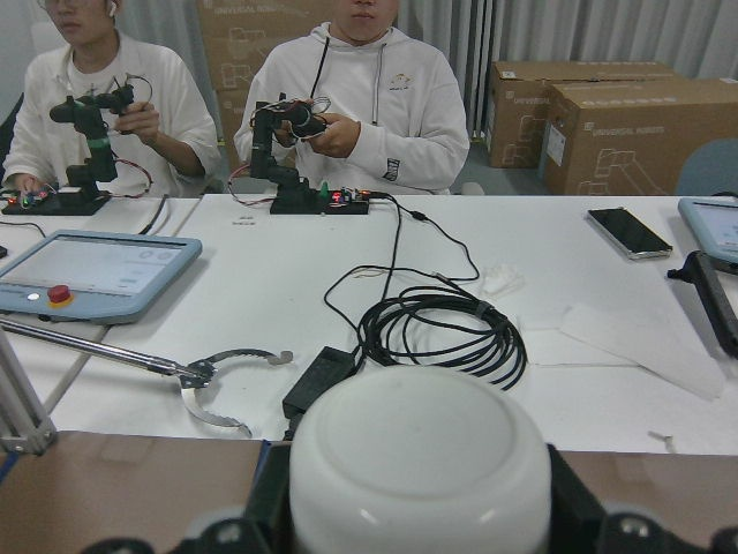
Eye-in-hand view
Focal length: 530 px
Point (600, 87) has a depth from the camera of 254.7 centimetres.
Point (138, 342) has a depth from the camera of 75.9 centimetres.
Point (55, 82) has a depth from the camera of 135.3 centimetres.
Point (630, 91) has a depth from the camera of 248.3 centimetres.
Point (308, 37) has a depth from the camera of 132.5 centimetres.
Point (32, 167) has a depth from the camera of 142.5 centimetres.
